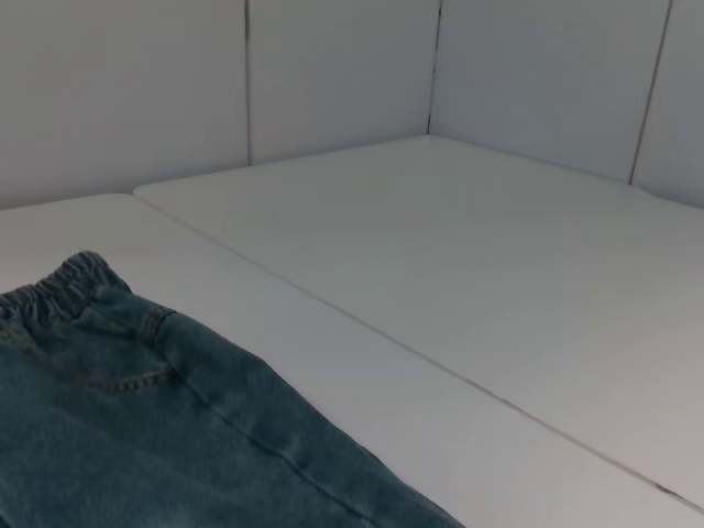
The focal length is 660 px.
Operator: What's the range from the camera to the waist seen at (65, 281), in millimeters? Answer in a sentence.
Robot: The range from the camera to the waist seen at (65, 281) is 536 mm.
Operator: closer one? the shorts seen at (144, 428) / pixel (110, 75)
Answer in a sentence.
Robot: Between the shorts seen at (144, 428) and pixel (110, 75), the one more in the foreground is the shorts seen at (144, 428).
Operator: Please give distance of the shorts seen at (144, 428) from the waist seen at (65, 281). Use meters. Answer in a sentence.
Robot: The distance separating the shorts seen at (144, 428) and the waist seen at (65, 281) is roughly 0.176 m.
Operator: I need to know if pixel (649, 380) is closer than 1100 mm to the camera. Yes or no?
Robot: Yes.
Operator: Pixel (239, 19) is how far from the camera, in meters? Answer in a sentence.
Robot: In camera coordinates, pixel (239, 19) has a depth of 0.897 m.
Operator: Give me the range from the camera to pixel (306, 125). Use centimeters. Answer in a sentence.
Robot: From the lens, pixel (306, 125) is about 104.2 cm away.
